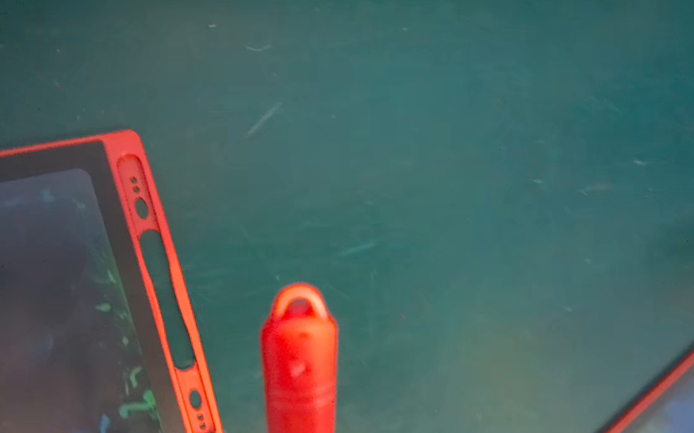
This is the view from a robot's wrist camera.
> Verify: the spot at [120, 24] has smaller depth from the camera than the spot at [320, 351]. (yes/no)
no
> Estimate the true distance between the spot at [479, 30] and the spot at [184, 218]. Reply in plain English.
Best guess: 19.8 cm.
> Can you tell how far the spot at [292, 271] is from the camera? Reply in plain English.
20.2 cm.
